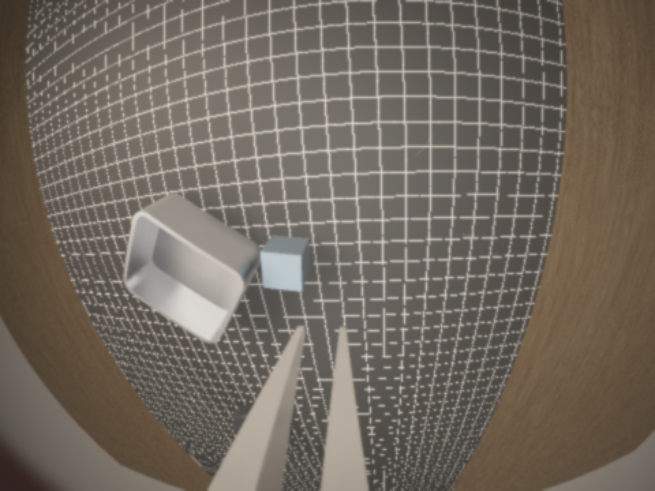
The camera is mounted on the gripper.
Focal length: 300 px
The cube seen at (x=285, y=262) appears at a camera distance of 22.8 centimeters.
Of pixel (x=479, y=70) and the tray seen at (x=184, y=270), the camera is closer to pixel (x=479, y=70).
From the lens, pixel (x=187, y=250) is about 27.0 centimeters away.
The camera is separated from pixel (x=572, y=209) by 95.8 centimeters.
The range from the camera to pixel (x=508, y=329) is 27.1 centimeters.
The camera sees pixel (x=105, y=152) at a depth of 24.0 centimeters.
Pixel (x=183, y=154) sits 23.3 centimeters from the camera.
Pixel (x=113, y=334) sits 35.8 centimeters from the camera.
